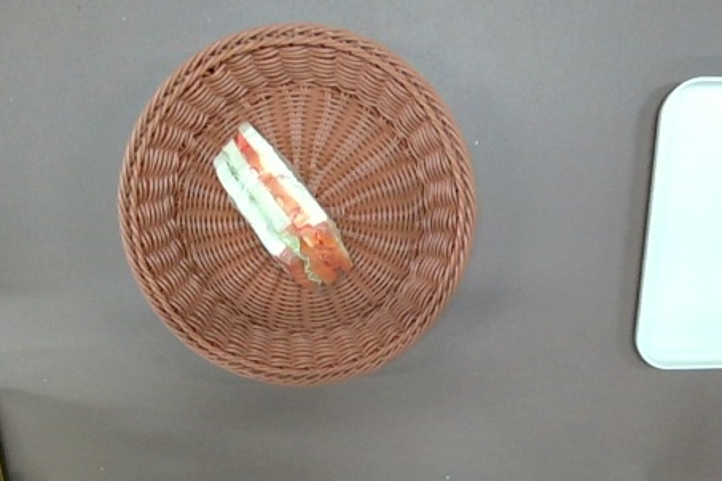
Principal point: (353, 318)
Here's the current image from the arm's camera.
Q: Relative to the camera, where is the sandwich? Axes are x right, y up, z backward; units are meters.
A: (-0.051, 0.067, -0.444)
